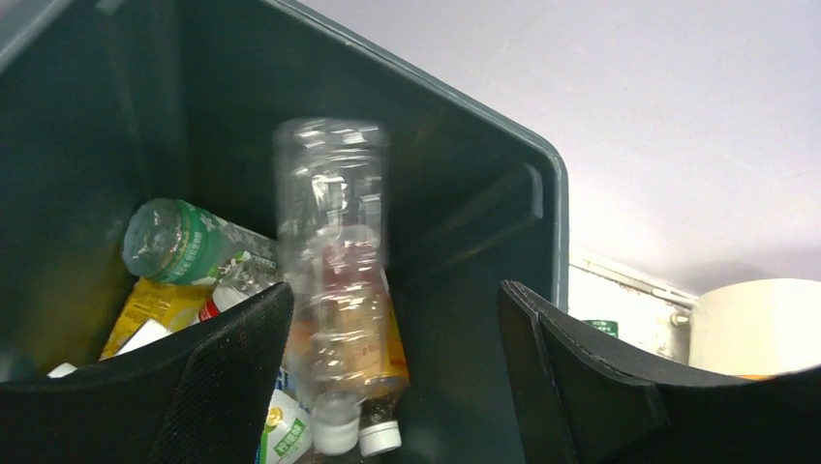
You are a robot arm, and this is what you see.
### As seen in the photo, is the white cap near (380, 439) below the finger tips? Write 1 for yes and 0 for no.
1

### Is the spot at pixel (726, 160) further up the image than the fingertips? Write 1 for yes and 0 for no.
1

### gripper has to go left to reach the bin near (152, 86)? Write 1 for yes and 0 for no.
1

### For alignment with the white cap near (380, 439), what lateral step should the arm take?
Left 1.7 cm

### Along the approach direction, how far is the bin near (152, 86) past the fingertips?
15.0 cm

